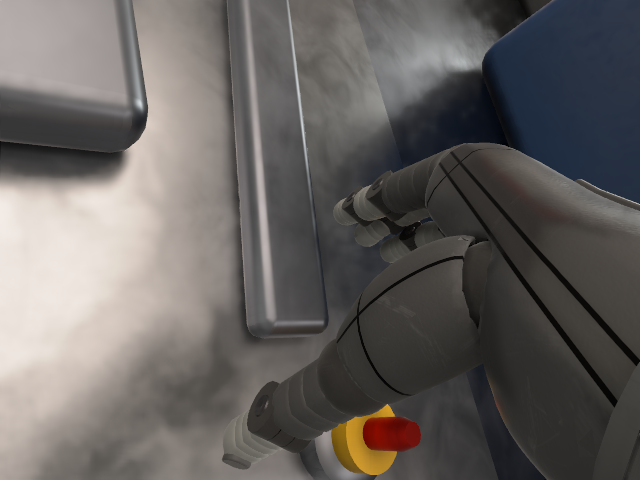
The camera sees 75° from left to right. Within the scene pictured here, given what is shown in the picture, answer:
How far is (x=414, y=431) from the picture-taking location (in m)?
0.254

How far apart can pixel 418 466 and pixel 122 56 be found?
1.203ft

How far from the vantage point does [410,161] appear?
22.34 inches

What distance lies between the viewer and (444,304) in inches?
2.91

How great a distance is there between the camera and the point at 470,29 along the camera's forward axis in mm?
885

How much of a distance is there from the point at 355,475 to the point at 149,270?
0.619 feet

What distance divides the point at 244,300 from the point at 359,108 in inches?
10.63

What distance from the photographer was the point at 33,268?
8.87 inches

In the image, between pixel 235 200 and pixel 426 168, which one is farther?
pixel 235 200

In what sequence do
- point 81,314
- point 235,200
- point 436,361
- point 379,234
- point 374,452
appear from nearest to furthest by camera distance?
1. point 436,361
2. point 379,234
3. point 81,314
4. point 374,452
5. point 235,200

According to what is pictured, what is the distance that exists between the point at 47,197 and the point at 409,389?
24.1 cm

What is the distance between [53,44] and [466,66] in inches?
29.66

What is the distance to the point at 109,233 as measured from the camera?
255 mm

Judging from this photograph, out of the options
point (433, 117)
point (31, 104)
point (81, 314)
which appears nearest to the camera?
point (31, 104)

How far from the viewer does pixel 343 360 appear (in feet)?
0.295

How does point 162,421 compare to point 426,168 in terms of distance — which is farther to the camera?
point 162,421

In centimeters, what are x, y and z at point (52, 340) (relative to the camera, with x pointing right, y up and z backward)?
(-14.0, -5.3, -22.0)

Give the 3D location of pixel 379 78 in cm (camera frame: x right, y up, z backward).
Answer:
(8.4, 22.7, -59.0)

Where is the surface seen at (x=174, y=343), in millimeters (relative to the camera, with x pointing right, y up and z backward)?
(-89, -64, -257)

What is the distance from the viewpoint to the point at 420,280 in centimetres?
7.7

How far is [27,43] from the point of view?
0.213 m

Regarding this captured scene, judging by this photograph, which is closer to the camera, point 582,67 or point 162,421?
point 162,421

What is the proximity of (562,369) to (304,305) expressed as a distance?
243 millimetres
